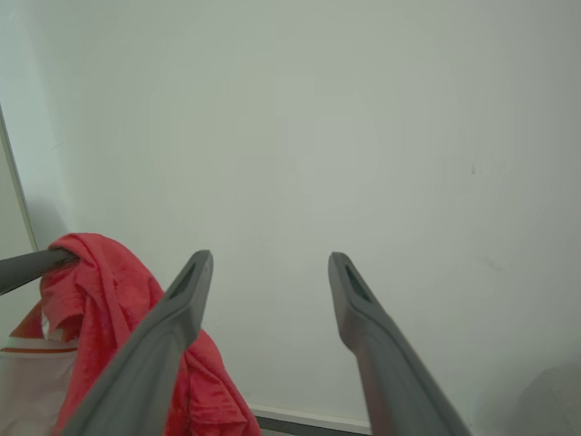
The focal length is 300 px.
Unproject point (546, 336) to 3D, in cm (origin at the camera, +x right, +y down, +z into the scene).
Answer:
(44.7, 20.6, 50.5)

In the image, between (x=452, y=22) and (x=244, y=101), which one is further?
(x=244, y=101)

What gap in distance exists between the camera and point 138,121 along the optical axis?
70.5 centimetres

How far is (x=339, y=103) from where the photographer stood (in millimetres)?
551

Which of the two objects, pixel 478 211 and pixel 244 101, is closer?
pixel 478 211

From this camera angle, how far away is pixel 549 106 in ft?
1.488

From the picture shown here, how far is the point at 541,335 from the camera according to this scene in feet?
1.665

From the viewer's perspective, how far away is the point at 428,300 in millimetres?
561

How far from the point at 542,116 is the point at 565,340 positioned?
0.376 m

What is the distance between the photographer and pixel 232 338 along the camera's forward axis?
2.410ft

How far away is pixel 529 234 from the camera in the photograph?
490mm

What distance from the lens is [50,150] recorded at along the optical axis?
81.9cm

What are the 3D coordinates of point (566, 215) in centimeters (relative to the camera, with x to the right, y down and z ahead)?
(43.1, -0.4, 46.9)

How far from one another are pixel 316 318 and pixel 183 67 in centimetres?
61.3

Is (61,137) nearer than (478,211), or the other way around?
(478,211)

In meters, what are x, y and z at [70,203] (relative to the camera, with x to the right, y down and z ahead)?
(-0.662, -0.046, 0.848)

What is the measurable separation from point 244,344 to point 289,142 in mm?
501

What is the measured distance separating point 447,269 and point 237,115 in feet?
1.655

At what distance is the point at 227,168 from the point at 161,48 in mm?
291

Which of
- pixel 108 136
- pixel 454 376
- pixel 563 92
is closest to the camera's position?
pixel 563 92

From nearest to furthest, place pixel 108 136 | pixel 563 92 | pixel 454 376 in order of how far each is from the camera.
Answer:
pixel 563 92
pixel 454 376
pixel 108 136

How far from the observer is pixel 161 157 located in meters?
0.705

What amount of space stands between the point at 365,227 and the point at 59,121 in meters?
0.859
